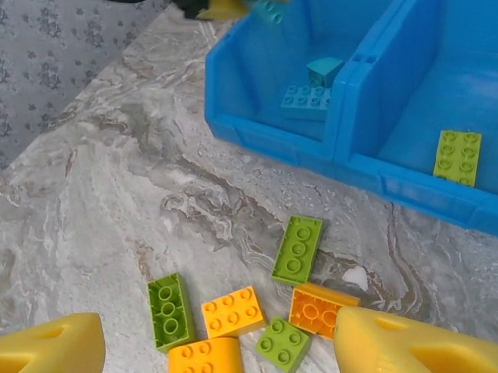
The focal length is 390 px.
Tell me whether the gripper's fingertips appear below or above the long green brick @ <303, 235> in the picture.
below

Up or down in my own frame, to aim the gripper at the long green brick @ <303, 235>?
down

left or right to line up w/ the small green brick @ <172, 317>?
left

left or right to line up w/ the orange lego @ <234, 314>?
right

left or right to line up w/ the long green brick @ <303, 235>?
right

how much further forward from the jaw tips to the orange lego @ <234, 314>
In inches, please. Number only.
6.8

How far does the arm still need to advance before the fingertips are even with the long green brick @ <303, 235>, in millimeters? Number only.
230

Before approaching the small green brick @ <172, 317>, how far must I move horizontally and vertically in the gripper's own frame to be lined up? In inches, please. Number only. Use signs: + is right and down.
-1.5, 7.1

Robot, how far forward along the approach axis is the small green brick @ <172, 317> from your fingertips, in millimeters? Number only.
186

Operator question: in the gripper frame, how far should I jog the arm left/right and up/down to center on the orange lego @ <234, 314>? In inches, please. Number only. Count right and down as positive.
0.6, 6.4

